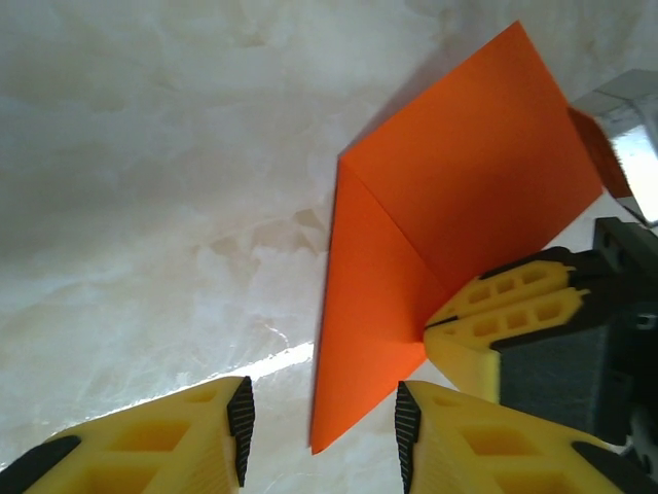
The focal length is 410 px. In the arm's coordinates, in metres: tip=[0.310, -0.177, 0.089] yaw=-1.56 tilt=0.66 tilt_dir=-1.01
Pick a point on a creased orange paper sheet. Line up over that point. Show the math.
Creased orange paper sheet: pixel (465, 184)
Spot straight below the gripper: (218, 317)
Error right in the picture: about 0.112 m
Error up in the picture: about 0.053 m
Picture right, in the arm's axes = (cos(yaw), sin(yaw)) = (cos(-1.56), sin(-1.56)) = (0.011, -1.000)
Picture up, in the arm's axes = (-sin(yaw), cos(yaw)) = (1.000, 0.011)
Move = error right * picture right + error up * picture up = 0.112 * (0.011, -1.000) + 0.053 * (1.000, 0.011) = (0.054, -0.111) m
Goal = tip + move = (0.310, -0.177) + (0.054, -0.111) = (0.364, -0.288) m
Distance to move = sqrt(0.054^2 + (-0.111)^2) = 0.123 m
Lined up already (within 0.02 m)? 0.123 >= 0.02, so no
